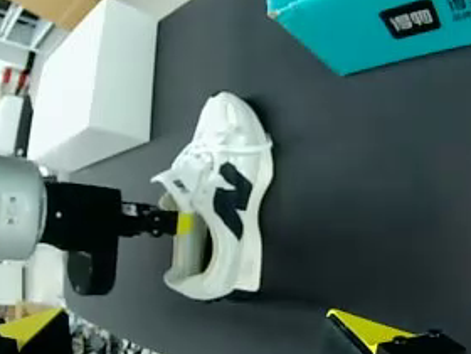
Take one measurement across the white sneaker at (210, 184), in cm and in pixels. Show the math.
Physical span ≈ 27.8 cm
Edges: (197, 299), (222, 93)
Apparent span = sqrt((222 - 197)^2 + (299 - 93)^2) = 208 px
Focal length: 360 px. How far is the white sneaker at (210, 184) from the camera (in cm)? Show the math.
Distance = focal length * physical span / apparent span = 360 * 27.8 / 208 = 48.1 cm
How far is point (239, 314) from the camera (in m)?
0.48
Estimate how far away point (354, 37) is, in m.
0.33
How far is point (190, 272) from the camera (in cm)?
46.0
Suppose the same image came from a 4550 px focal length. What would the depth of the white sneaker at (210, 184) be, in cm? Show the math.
Distance = focal length * physical span / apparent span = 4550 * 27.8 / 208 = 608.1 cm
